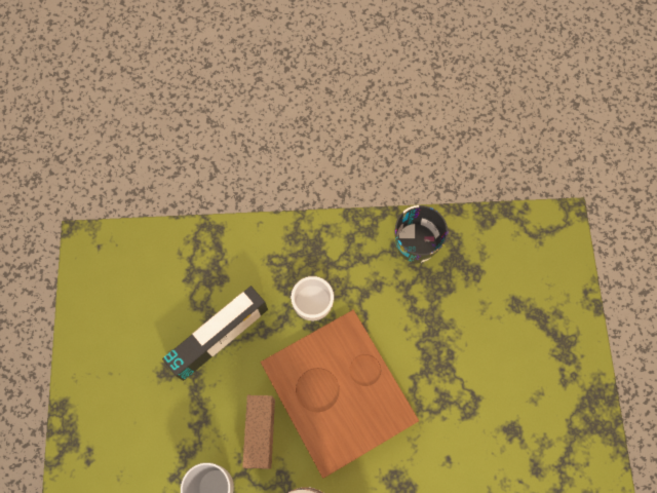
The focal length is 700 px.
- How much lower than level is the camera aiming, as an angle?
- 72°.
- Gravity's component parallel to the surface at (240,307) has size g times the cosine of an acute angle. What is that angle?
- 90°.
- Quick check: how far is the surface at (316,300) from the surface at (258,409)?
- 141mm.
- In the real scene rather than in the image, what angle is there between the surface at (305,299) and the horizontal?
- 0°.
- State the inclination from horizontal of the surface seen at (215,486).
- 0°.
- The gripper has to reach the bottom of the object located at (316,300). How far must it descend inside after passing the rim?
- 22mm.
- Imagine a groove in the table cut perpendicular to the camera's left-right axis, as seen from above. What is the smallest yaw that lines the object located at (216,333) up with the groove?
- 48°.
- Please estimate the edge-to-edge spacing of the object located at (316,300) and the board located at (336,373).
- 9mm.
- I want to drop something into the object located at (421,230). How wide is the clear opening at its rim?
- 54mm.
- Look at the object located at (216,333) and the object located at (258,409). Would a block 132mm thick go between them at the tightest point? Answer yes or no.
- No.
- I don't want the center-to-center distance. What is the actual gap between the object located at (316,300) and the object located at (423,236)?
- 87mm.
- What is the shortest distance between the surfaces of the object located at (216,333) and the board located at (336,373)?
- 40mm.
